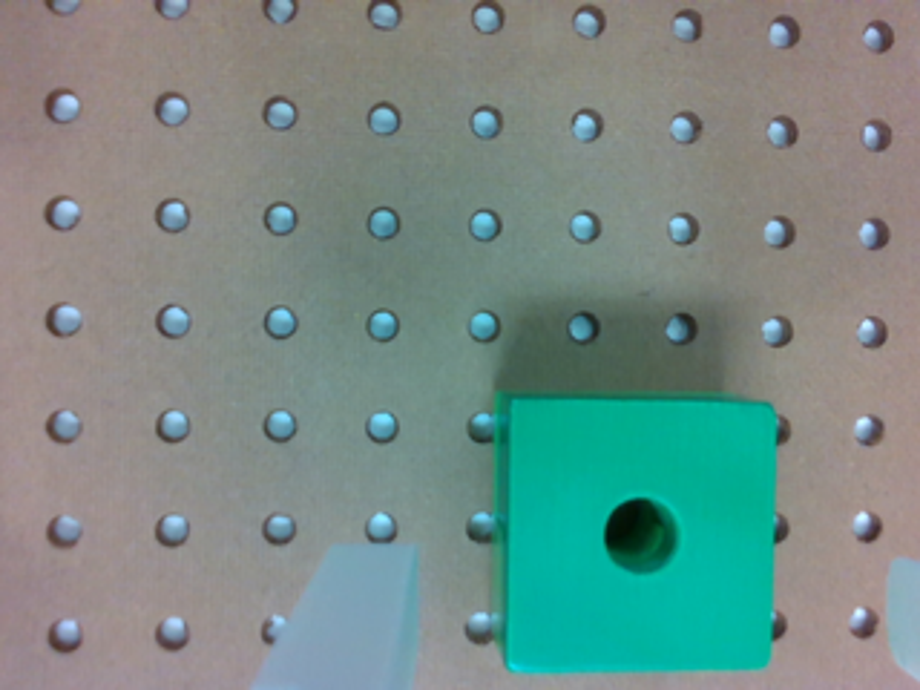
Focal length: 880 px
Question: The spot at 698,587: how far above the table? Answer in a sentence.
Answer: The spot at 698,587 is 3.1cm above the table.

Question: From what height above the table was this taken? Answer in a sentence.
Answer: The lens's height over the table is 22.1cm.

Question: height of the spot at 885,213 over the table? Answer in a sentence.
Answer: The spot at 885,213 is 0.0cm above the table.

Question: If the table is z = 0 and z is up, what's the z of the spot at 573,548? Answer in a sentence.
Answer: The spot at 573,548 is 3.1cm above the table.

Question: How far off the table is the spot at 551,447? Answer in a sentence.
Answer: Measured up from the table, the spot at 551,447 is at 3.1cm.

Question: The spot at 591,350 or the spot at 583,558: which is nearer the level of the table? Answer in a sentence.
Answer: The one that's lower is the spot at 591,350.

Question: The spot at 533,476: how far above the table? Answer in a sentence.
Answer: Relative to the table, the height of the spot at 533,476 is 3.1cm.

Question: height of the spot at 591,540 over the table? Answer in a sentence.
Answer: The spot at 591,540 is 3.1cm above the table.

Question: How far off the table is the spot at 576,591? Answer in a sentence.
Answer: The spot at 576,591 is 3.1cm above the table.

